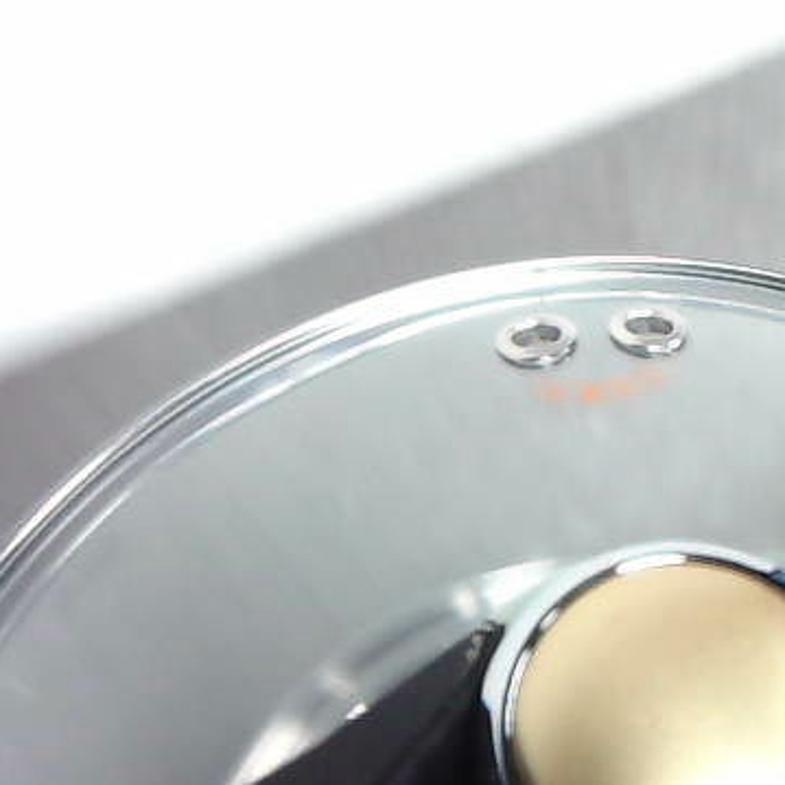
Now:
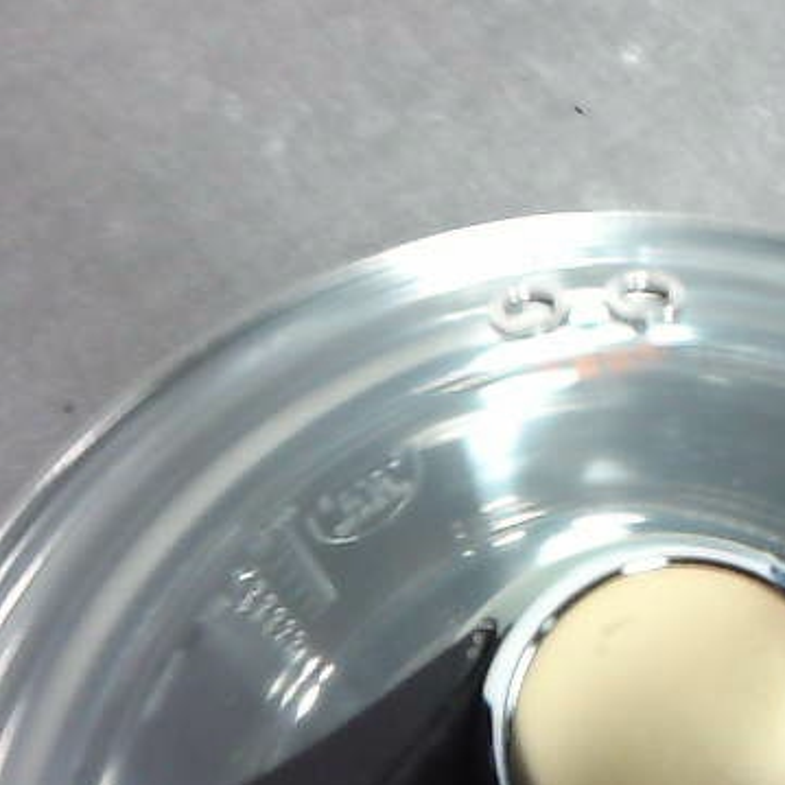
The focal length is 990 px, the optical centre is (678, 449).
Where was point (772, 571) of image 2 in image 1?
moved
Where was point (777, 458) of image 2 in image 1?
hidden
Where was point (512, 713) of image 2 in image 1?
moved
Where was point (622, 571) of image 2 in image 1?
moved
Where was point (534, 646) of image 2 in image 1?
moved
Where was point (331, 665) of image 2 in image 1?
out of view
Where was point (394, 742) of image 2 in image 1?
on the gripper
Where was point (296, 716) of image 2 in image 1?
out of view
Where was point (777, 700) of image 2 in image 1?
moved
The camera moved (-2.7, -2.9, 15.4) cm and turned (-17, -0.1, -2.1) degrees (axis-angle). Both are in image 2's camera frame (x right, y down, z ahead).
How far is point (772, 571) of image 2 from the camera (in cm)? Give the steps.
In image 1: it moved, so can't triangulate
Depth: about 11.2 cm
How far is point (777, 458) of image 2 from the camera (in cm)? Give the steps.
In image 1: hidden, so can't triangulate
Depth: about 19.8 cm
